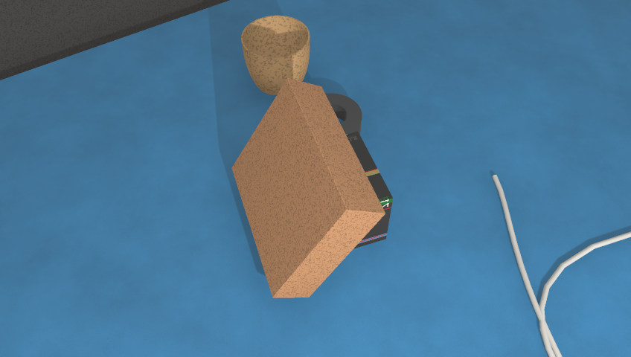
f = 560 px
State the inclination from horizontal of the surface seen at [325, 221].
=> roughly 58 deg
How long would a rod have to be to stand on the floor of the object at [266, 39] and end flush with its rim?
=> roughly 5 centimetres
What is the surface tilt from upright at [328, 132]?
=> roughly 58 deg
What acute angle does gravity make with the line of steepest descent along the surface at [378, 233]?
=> roughly 0 deg
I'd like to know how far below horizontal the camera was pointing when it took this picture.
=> roughly 52 deg
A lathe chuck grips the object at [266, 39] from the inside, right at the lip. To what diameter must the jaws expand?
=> roughly 7 centimetres
